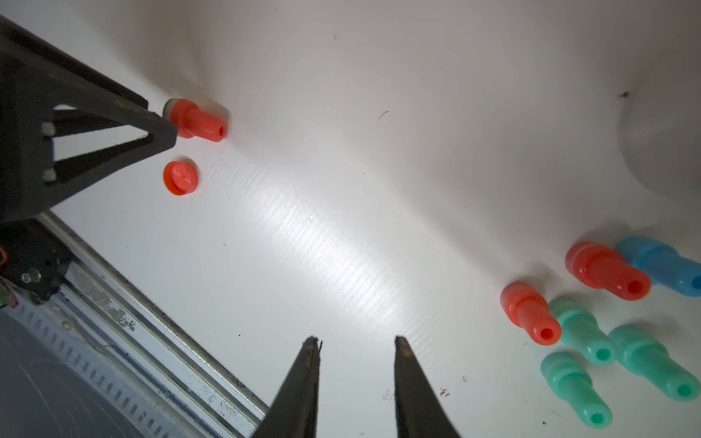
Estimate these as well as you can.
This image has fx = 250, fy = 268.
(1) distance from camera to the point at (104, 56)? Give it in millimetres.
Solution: 194 mm or so.
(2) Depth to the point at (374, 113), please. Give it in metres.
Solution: It's 0.175 m away.
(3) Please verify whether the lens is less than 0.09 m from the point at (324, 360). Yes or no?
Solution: no
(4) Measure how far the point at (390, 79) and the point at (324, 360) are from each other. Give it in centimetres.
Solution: roughly 22.0 cm
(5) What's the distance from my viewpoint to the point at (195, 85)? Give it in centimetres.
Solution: 18.9 cm, roughly.
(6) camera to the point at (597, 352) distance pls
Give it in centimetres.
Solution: Roughly 15.0 cm.
